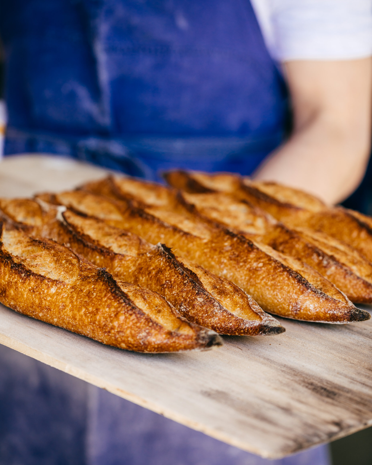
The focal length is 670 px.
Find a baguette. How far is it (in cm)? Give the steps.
Pixel: (227, 258)
Opposite edges: (62, 193), (367, 318)
Size in pixels = √((367 − 62)² + (318 − 193)²) = 330 px
Actual size ≈ 33.0 cm
Distance from the camera = focal length × actual size ÷ size in pixels = 670 × 33.0 ÷ 330 = 67.0 cm
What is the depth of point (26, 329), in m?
0.592
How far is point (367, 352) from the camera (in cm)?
60.1
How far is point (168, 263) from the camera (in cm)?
63.1
